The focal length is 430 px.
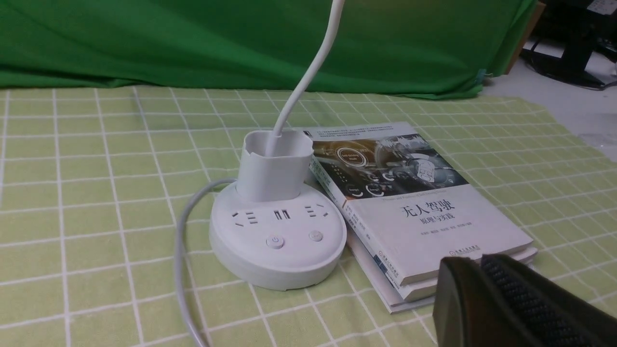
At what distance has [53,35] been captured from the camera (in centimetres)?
53.0

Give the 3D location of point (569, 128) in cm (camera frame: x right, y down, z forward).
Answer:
(50.6, -9.8, 85.6)

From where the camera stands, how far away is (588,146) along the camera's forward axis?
0.810m

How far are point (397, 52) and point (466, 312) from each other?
69.7cm

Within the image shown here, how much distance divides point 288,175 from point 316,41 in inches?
12.82

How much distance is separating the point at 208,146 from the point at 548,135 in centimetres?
62.7

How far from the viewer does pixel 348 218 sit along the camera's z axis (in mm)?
446

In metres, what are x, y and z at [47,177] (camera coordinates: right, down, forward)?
(-0.259, -0.002, 0.431)

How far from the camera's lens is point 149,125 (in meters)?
0.532

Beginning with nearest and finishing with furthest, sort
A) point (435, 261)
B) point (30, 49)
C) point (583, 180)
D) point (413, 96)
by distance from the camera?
point (435, 261) < point (30, 49) < point (583, 180) < point (413, 96)

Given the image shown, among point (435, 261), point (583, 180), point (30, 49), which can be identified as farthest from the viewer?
point (583, 180)

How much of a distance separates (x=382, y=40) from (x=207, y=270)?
0.493m

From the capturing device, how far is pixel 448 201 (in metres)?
0.497

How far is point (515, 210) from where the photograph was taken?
0.585m

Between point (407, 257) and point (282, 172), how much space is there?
0.141m

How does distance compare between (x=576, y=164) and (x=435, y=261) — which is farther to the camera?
(x=576, y=164)

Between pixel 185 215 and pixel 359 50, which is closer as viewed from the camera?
pixel 185 215

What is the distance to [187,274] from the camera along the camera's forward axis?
0.375 metres

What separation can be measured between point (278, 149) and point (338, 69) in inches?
13.18

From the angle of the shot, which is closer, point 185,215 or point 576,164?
point 185,215

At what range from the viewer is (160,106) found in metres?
0.568

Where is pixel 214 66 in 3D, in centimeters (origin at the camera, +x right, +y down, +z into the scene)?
(-13.6, -15.9, 61.6)

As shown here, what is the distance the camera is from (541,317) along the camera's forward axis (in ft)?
0.294
